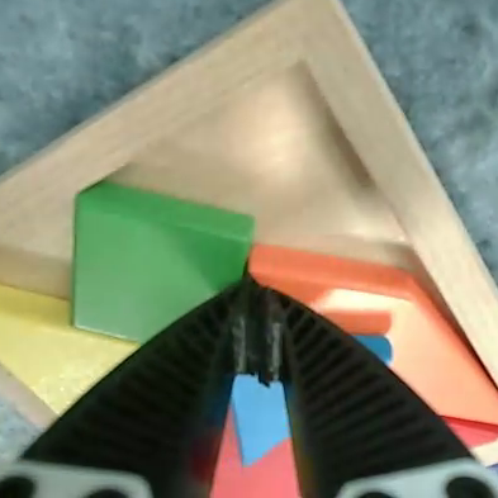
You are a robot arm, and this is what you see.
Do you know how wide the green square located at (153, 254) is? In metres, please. Roughly 0.032 m
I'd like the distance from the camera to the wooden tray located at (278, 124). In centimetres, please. Roughly 10.9 cm
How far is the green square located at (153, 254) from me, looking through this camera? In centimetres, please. Roughly 11.7 cm
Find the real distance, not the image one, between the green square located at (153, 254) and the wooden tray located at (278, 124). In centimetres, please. Roughly 3.7 cm
